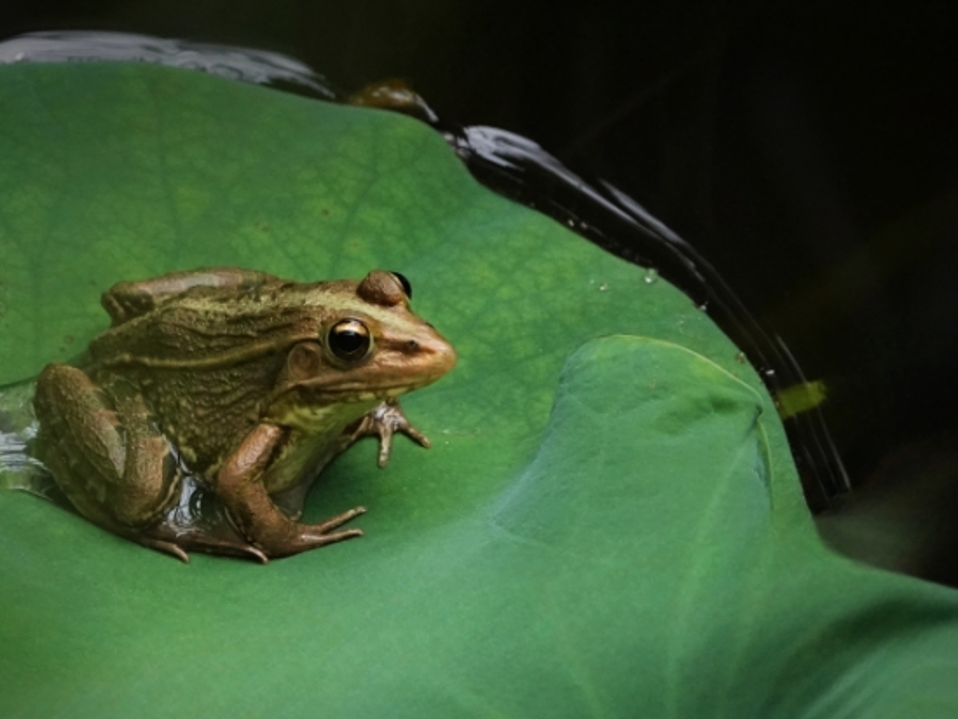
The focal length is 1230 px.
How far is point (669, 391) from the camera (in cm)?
14.2
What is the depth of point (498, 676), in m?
0.13
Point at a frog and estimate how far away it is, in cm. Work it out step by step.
Location: (232, 404)
Edge pixels: (47, 466), (442, 337)
Span in the image = √((442 - 47)² + (466 - 337)²) = 416 px
Real span ≈ 6.2 cm
Distance = focal length · real span / span in the image = 1230 · 6.2 / 416 = 18.3 cm
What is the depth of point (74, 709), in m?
0.13
